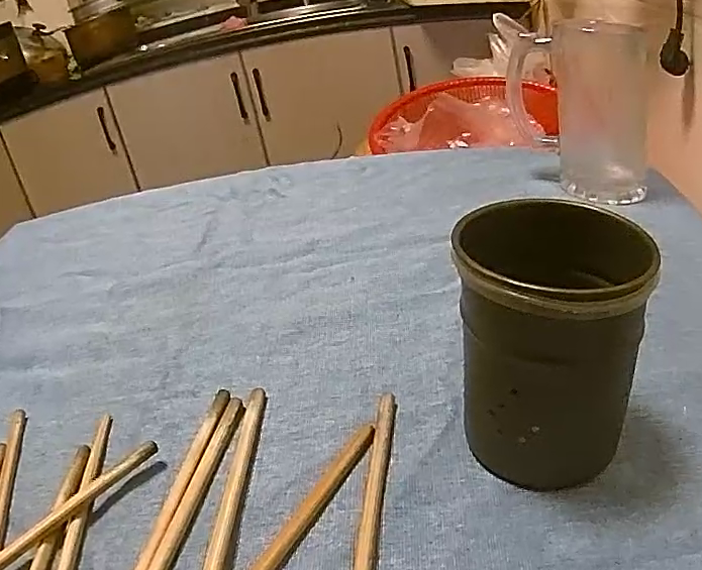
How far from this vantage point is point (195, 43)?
1474 mm

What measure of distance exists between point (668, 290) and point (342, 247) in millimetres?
233

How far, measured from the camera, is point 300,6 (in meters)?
1.814

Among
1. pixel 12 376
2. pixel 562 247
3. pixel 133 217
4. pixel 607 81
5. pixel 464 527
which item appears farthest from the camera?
pixel 133 217

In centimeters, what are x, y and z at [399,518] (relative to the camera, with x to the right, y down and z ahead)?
(2.1, 9.5, 24.4)

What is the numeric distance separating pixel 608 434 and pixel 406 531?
9.5 centimetres

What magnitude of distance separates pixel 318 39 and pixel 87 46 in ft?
2.658

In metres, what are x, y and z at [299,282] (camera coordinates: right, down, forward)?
(-0.035, -0.001, 0.423)

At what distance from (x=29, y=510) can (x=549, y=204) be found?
0.290 m

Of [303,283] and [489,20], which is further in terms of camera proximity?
[489,20]

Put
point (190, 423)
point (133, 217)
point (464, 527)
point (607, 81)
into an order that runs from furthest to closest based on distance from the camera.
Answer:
point (133, 217) > point (607, 81) > point (190, 423) > point (464, 527)

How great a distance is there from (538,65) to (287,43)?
1.933 ft

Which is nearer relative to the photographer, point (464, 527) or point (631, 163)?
point (464, 527)

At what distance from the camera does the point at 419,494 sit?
0.254m

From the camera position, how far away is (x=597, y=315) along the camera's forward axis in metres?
0.201

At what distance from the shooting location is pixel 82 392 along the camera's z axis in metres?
0.350

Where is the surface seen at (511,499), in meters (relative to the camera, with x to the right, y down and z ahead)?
(0.070, 0.088, 0.246)

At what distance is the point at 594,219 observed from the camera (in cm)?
25.4

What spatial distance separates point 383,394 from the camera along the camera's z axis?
307mm

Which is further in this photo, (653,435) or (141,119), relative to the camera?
(141,119)

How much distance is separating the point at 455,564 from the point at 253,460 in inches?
4.35

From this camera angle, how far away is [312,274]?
1.419 feet

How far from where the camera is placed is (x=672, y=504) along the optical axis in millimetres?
231
